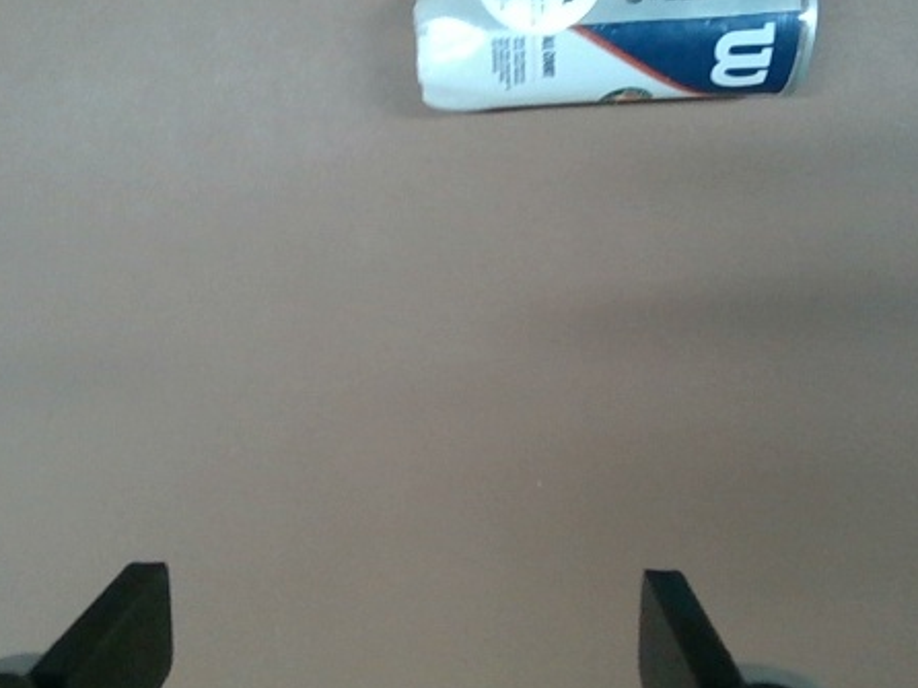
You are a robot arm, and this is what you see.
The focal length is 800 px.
Next target the can seen at 704,27: what gripper-frame move gets the fingertips there? Use cm.
=> right: 14.1, up: 19.0, forward: 27.5
